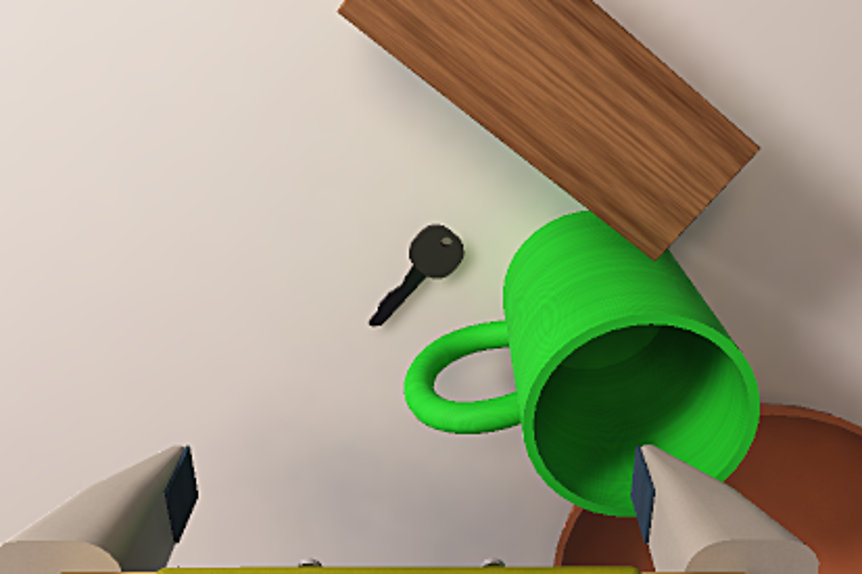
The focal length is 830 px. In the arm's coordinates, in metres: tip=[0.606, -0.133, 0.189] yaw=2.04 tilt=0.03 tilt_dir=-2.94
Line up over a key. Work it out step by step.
Key: at (422, 268)
Where the gripper would land: (425, 280)
Offset right in the image ≈ 0.000 m
Offset up in the image ≈ 0.006 m
Image right, in the arm's axes = (cos(yaw), sin(yaw)) = (cos(2.04), sin(2.04)) = (-0.452, 0.892)
Image up, in the arm's axes = (-sin(yaw), cos(yaw)) = (-0.892, -0.452)
Move = offset right × image right + offset up × image up = 0.000 × (-0.452, 0.892) + 0.006 × (-0.892, -0.452) = (-0.005, -0.003) m
New position = tip + move = (0.606, -0.133) + (-0.005, -0.003) = (0.601, -0.136) m
Length of the move = √((-0.005)² + (-0.003)²) = 0.006 m
Lined up before moving (within 0.02 m)? 0.006 < 0.02, so yes
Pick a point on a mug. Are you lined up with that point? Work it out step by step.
Mug: at (606, 374)
Where the gripper would land: (425, 280)
Offset right in the image ≈ 0.070 m
Offset up in the image ≈ -0.035 m
Image right, in the arm's axes = (cos(yaw), sin(yaw)) = (cos(2.04), sin(2.04)) = (-0.452, 0.892)
Image up, in the arm's axes = (-sin(yaw), cos(yaw)) = (-0.892, -0.452)
Move = offset right × image right + offset up × image up = 0.070 × (-0.452, 0.892) + (-0.035) × (-0.892, -0.452) = (0.000, 0.078) m
New position = tip + move = (0.606, -0.133) + (0.000, 0.078) = (0.606, -0.055) m
Length of the move = √(0.000² + 0.078²) = 0.078 m
Lined up (within 0.02 m)? 0.078 ≥ 0.02, so no
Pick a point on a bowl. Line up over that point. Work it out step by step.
Bowl: at (833, 514)
Where the gripper would land: (425, 280)
Offset right in the image ≈ 0.172 m
Offset up in the image ≈ -0.104 m
Image right, in the arm's axes = (cos(yaw), sin(yaw)) = (cos(2.04), sin(2.04)) = (-0.452, 0.892)
Image up, in the arm's axes = (-sin(yaw), cos(yaw)) = (-0.892, -0.452)
Move = offset right × image right + offset up × image up = 0.172 × (-0.452, 0.892) + (-0.104) × (-0.892, -0.452) = (0.015, 0.200) m
New position = tip + move = (0.606, -0.133) + (0.015, 0.200) = (0.621, 0.067) m
Length of the move = √(0.015² + 0.200²) = 0.201 m
Lined up before moving (within 0.02 m)? 0.201 ≥ 0.02, so no
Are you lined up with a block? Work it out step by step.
Block: at (552, 80)
Where the gripper would land: (425, 280)
Offset right in the image ≈ 0.037 m
Offset up in the image ≈ 0.083 m
Image right, in the arm's axes = (cos(yaw), sin(yaw)) = (cos(2.04), sin(2.04)) = (-0.452, 0.892)
Image up, in the arm's axes = (-sin(yaw), cos(yaw)) = (-0.892, -0.452)
Move = offset right × image right + offset up × image up = 0.037 × (-0.452, 0.892) + 0.083 × (-0.892, -0.452) = (-0.091, -0.005) m
New position = tip + move = (0.606, -0.133) + (-0.091, -0.005) = (0.515, -0.138) m
Length of the move = √((-0.091)² + (-0.005)²) = 0.091 m
Lined up (within 0.02 m)? 0.091 ≥ 0.02, so no
